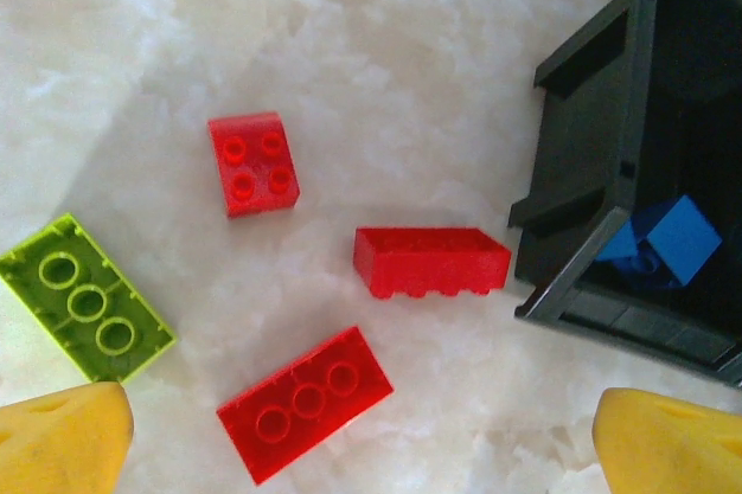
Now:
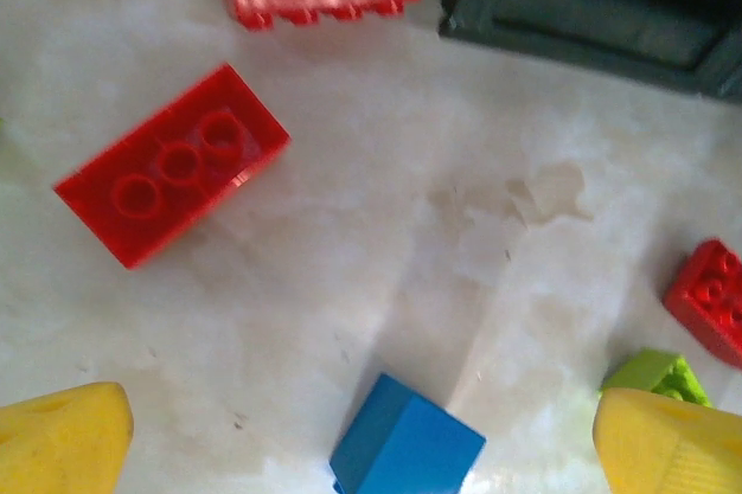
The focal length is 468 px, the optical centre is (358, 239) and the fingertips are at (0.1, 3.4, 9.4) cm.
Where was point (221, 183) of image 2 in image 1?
[335, 419]
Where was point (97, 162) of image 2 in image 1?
[251, 395]
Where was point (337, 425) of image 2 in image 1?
out of view
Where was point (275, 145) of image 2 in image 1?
[381, 394]
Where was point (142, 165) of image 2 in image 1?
[281, 398]
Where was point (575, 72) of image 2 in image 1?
[618, 352]
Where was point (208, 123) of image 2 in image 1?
[333, 370]
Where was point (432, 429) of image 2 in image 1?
out of view
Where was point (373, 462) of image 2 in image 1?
out of view
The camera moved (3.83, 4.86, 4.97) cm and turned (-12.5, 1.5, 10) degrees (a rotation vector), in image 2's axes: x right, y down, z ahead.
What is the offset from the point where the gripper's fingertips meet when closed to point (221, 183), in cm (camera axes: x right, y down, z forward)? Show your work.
In image 1: (335, 419)
Lens distortion: small
With the camera's turn undone = (335, 419) rotated by (12.5, -1.5, -10) degrees = (346, 312)
Disparity in y = 312 - 183 = 129 px
Pixels from centre = 312 - 239 = 73 px
Depth = (focal length · move down - pixels from centre · move ahead) / disparity = (468 · 4.86 - 73 · 4.97) / 129 = (2274.48 - 362.81) / 129 = 1911.67 / 129 = 14.8 cm
Right of the camera = (x - centre x) · depth / focal length = (221 - 358) · 14.8 / 468 = -4.3 cm
Down from the camera = (y - centre y) · depth / focal length = (183 - 239) · 14.8 / 468 = -1.8 cm
Offset = (right, down, depth) - fingertips = (-4.3, -1.8, 14.8) - (0.1, 3.4, 9.4) = (-4.4, -5.2, 5.4) cm
Between the fingers? no
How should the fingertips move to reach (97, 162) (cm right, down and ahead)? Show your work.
In image 1: (251, 395)
Lens distortion: small
With the camera's turn undone = (251, 395) rotated by (12.5, -1.5, -10) degrees = (263, 305)
Disparity in x = 263 - 97 = 166 px
Pixels from centre = 263 - 358 = -95 px
Depth = (focal length · move right - pixels from centre · move ahead) / disparity = (468 · 3.83 - (-95) · 4.97) / 166 = (1792.44 - (-472.15)) / 166 = 2264.59 / 166 = 13.6 cm
Right of the camera = (x - centre x) · depth / focal length = (97 - 358) · 13.6 / 468 = -7.6 cm
Down from the camera = (y - centre y) · depth / focal length = (162 - 239) · 13.6 / 468 = -2.2 cm
Offset = (right, down, depth) - fingertips = (-7.6, -2.2, 13.6) - (0.1, 3.4, 9.4) = (-7.7, -5.6, 4.2) cm
Between the fingers? no
